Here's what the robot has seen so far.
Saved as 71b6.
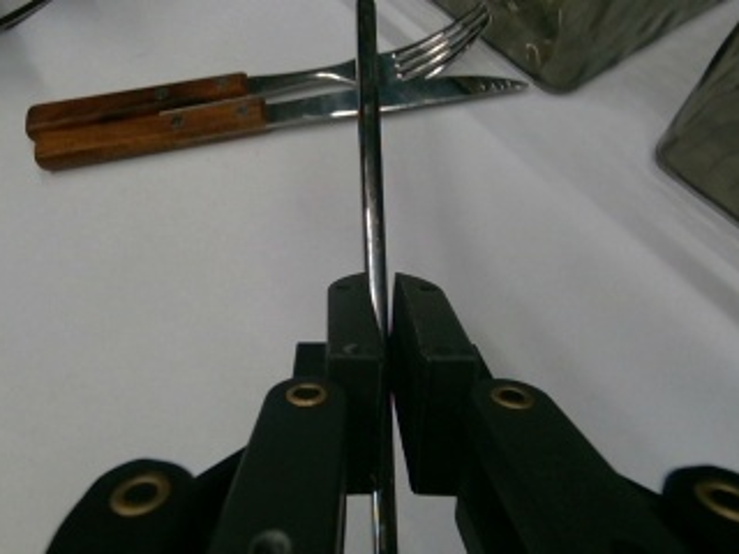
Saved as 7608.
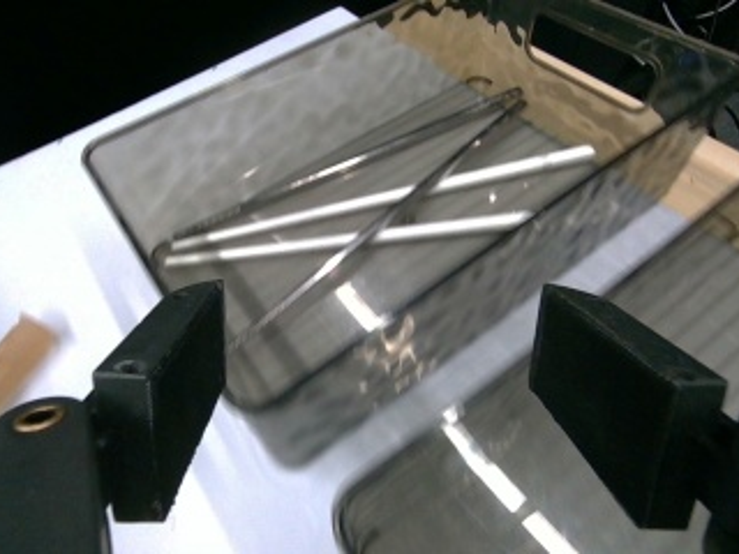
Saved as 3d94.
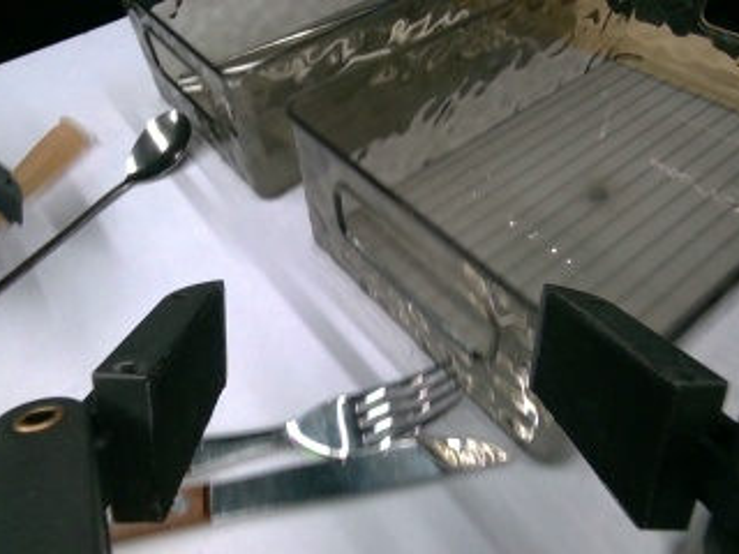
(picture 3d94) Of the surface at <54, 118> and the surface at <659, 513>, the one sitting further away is the surface at <54, 118>.
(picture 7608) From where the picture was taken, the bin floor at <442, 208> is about 28.6cm away.
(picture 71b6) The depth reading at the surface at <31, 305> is 17.3cm.
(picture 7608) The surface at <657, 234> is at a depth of 27.2cm.
